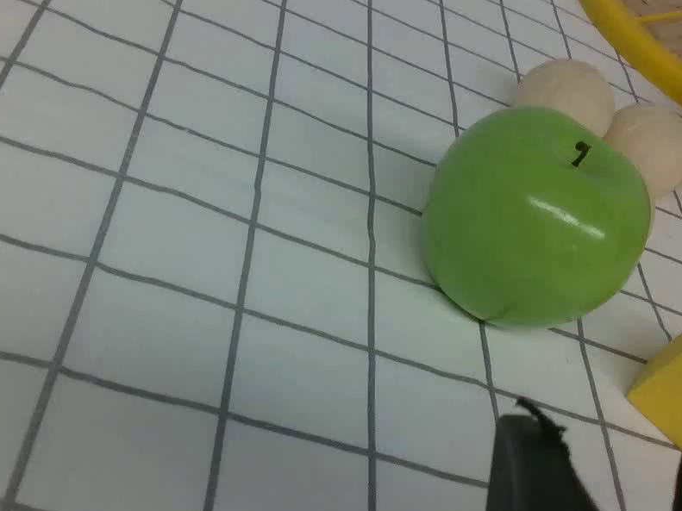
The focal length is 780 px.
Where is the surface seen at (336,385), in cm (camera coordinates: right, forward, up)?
(-0.1, 24.0, -4.0)

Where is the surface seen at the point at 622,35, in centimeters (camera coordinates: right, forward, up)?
(18.9, 53.8, 14.8)

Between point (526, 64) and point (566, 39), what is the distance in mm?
72

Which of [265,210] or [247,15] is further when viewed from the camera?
[247,15]

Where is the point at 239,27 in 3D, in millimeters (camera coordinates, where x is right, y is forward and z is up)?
(-45, 350, 102)

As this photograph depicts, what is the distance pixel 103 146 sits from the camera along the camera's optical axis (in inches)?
10.38

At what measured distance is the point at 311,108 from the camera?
333 millimetres

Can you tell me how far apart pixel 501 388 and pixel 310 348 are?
0.241 ft

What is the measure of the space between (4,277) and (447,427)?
0.141m

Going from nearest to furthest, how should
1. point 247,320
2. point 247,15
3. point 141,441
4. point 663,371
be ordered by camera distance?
point 141,441, point 247,320, point 663,371, point 247,15

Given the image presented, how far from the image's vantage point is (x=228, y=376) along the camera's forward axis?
224mm

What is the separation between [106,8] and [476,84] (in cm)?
19.4

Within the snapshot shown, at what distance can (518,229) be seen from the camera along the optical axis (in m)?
0.251

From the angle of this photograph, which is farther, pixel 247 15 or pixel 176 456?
pixel 247 15

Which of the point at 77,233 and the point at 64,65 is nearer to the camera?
the point at 77,233

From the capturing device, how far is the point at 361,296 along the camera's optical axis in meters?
0.272

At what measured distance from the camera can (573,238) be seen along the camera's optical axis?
9.85 inches

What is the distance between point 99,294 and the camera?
8.77 inches

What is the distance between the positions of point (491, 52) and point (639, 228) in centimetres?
21.6

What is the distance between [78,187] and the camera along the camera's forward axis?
0.246 m

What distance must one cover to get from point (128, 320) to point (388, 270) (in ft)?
0.339

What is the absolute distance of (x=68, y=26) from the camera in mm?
297

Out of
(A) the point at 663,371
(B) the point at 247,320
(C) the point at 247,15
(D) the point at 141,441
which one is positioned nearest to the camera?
(D) the point at 141,441
